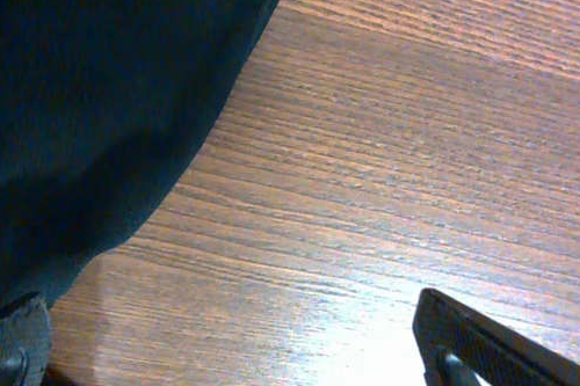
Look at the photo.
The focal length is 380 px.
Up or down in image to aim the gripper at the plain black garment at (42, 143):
up
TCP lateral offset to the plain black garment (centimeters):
left by 6.4
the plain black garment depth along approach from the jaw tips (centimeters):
4.8
